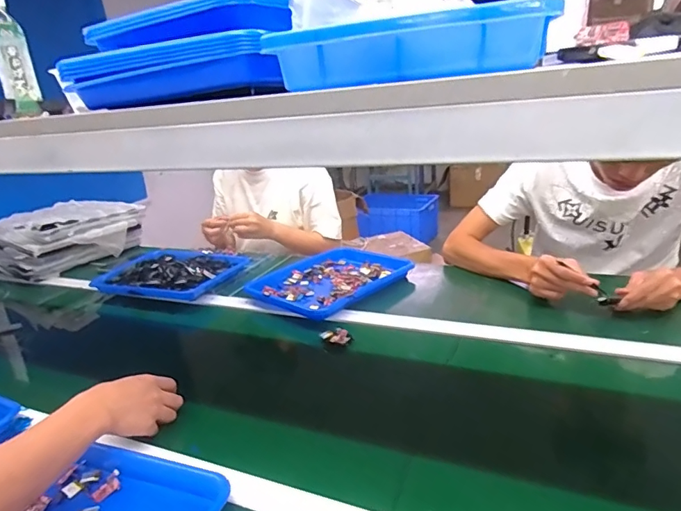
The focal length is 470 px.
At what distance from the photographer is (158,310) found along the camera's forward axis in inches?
42.06

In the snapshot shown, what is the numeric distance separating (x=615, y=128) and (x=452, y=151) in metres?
0.096

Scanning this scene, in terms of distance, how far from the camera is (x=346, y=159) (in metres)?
0.358

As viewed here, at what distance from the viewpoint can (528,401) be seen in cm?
115.8

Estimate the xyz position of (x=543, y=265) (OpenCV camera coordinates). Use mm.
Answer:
(359, 20, 846)

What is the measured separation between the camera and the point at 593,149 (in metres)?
0.299

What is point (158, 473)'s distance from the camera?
52.7 cm

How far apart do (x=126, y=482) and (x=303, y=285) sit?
1.820 ft

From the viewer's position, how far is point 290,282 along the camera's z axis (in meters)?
1.029

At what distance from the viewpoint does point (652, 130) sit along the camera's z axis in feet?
0.922

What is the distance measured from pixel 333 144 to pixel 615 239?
877 millimetres

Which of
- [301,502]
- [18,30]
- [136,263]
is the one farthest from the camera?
[136,263]

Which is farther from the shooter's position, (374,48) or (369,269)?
(369,269)

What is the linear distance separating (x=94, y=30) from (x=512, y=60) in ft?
1.493

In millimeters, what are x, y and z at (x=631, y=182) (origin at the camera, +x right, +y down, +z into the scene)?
(503, -125, 840)

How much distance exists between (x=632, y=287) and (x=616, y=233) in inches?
8.99

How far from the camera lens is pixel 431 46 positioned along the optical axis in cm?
35.4

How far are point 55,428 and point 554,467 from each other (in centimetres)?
103.9

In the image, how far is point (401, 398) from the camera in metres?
1.832

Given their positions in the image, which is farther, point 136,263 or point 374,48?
point 136,263

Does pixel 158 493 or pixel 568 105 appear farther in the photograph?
pixel 158 493

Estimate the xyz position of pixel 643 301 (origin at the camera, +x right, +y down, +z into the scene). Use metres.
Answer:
(0.492, 0.077, 0.779)

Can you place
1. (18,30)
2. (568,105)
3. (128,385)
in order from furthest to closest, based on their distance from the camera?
(18,30), (128,385), (568,105)
